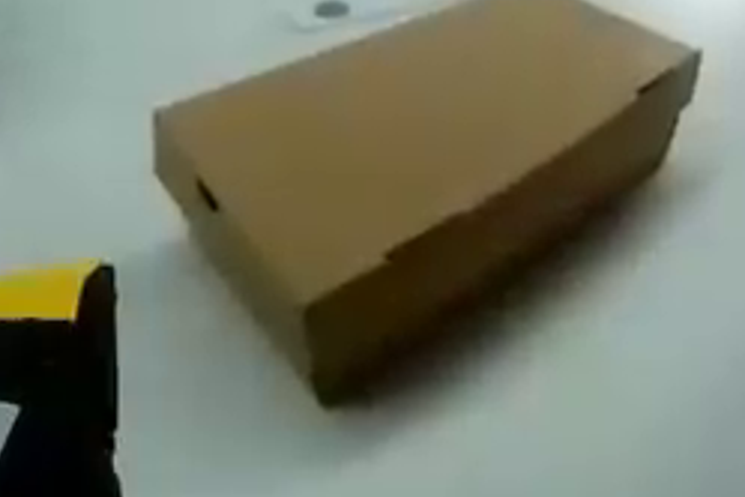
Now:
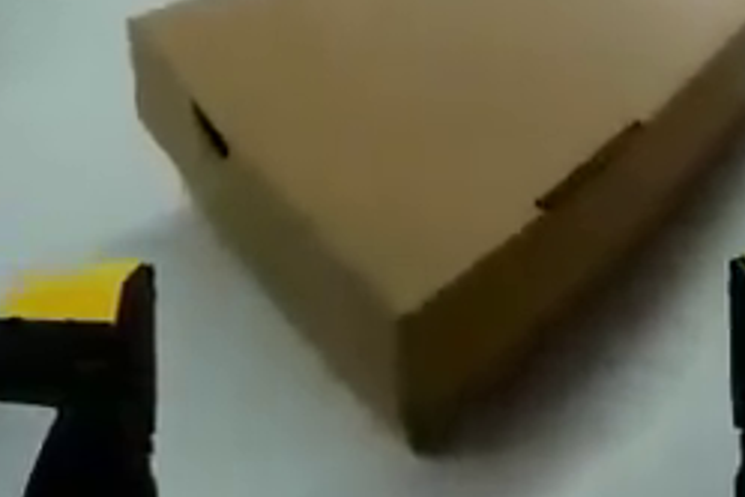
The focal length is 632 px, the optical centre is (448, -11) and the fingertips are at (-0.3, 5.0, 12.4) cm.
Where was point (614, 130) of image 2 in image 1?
[464, 208]
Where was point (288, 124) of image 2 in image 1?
[264, 188]
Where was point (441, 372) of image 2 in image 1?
[335, 349]
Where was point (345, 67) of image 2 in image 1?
[305, 154]
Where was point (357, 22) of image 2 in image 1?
[317, 122]
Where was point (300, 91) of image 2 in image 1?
[274, 169]
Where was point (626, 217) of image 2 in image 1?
[477, 263]
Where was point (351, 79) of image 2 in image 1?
[308, 163]
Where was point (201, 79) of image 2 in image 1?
[205, 159]
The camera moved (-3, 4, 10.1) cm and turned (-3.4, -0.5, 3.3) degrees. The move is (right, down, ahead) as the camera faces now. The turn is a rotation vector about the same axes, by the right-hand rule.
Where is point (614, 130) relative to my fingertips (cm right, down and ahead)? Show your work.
In image 1: (464, 208)
Lens distortion: small
Corrected for the turn = (464, 208) rotated by (3.4, 0.5, -3.3) degrees = (480, 165)
Shift in x = 480 − 614 = -134 px
Pixels from centre = 480 − 448 = 32 px
Depth = (focal length × move right − pixels from centre × move ahead) / shift = (632 × (-3) − 32 × 10.1) / (-134) = (-1896 − 323.2) / (-134) = -2219.2 / (-134) = 16.6 cm
Right of the camera ≈ 4.6 cm
Down from the camera ≈ 3.9 cm
Offset = (right, down, depth) − fingertips = (4.6, 3.9, 16.6) − (-0.3, 5.0, 12.4) = (4.9, -1.1, 4.2) cm
Between the fingers? no
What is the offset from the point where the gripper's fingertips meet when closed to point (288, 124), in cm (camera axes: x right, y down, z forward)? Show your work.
In image 1: (264, 188)
Lens distortion: too large to triangulate
Depth by eye ≈ 16.1 cm
Right of the camera ≈ -4.2 cm
Down from the camera ≈ 3.6 cm
Offset = (right, down, depth) − fingertips = (-4.2, 3.6, 16.1) − (-0.3, 5.0, 12.4) = (-3.9, -1.4, 3.7) cm
Between the fingers? no
